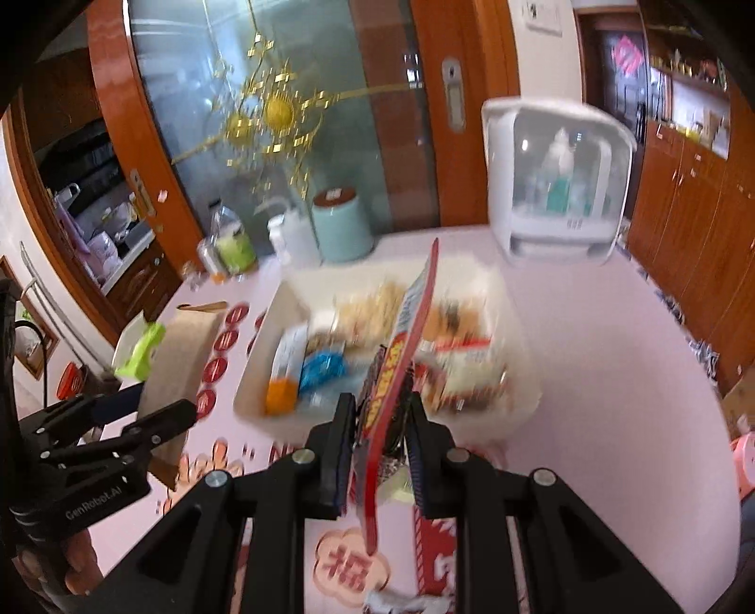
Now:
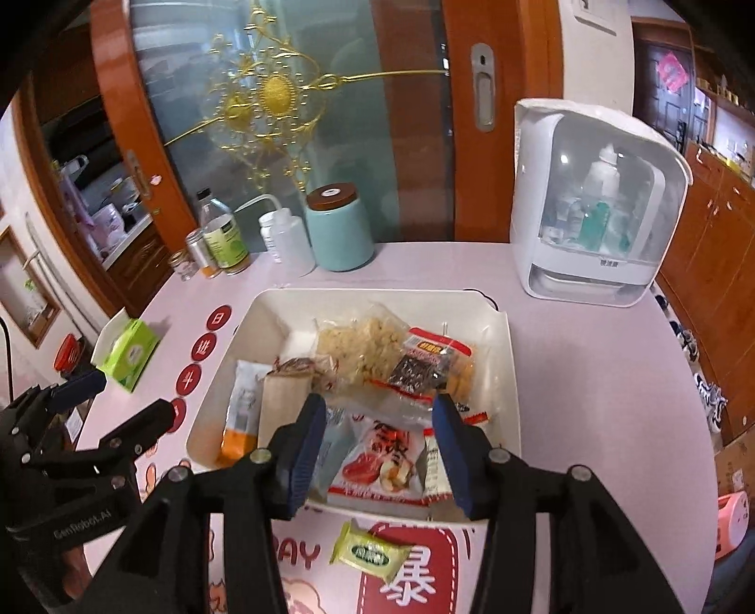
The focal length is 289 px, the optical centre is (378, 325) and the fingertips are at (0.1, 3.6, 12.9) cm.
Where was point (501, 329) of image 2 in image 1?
[495, 279]
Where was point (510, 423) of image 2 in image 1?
[517, 354]
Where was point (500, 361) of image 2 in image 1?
[499, 304]
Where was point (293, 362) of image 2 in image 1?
[318, 336]
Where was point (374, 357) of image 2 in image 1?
[392, 317]
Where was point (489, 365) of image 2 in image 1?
[490, 311]
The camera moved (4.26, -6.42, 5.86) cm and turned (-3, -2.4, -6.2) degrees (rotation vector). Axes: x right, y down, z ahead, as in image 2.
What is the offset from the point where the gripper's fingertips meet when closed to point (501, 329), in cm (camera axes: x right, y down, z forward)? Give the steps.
Same point in image 1: (495, 279)
Lens distortion: small
Without the rotation = (495, 279) rotated by (3, 2.4, 6.2) degrees = (516, 276)
Shift in y = 276 - 329 = -53 px
Pixels from centre = 276 - 325 = -49 px
Depth = (focal length · move down - pixels from centre · move ahead) / shift = (289 · (-6.42) - (-49) · 5.86) / (-53) = (-1855.38 - (-287.14)) / (-53) = -1568.24 / (-53) = 29.6 cm
Right of the camera ≈ 13.5 cm
Down from the camera ≈ 0.5 cm
From the fingertips = (right, down, depth) - fingertips = (13.5, 0.5, 29.6) - (0.1, 3.6, 12.9) = (13.4, -3.1, 16.7) cm
Would the fingertips close on that exact spot? no
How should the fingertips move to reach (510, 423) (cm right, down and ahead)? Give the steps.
Same point in image 1: (517, 354)
Lens distortion: too large to triangulate
Depth ≈ 22.7 cm
Right of the camera ≈ 11.8 cm
Down from the camera ≈ 8.7 cm
From the fingertips = (right, down, depth) - fingertips = (11.8, 8.7, 22.7) - (0.1, 3.6, 12.9) = (11.7, 5.1, 9.8) cm
Would the fingertips close on that exact spot? no
